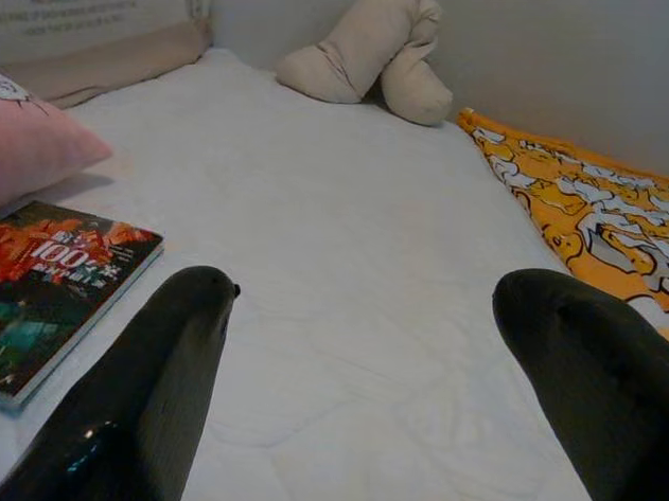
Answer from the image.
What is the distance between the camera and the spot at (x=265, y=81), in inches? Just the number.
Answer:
43.9
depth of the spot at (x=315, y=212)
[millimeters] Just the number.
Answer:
613
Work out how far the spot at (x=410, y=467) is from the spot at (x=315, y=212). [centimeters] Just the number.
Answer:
36.9
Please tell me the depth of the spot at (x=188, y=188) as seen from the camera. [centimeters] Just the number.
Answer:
57.3
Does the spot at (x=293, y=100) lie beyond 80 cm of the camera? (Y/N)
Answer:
Y
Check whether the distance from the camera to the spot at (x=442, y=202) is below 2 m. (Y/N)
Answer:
Y
